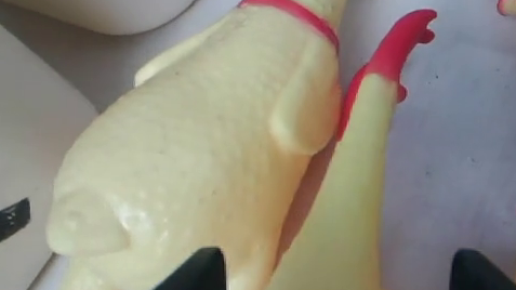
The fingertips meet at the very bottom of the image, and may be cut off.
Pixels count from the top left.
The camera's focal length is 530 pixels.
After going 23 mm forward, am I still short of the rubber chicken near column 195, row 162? Yes
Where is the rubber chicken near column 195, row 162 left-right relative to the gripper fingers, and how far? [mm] 46 mm to the left
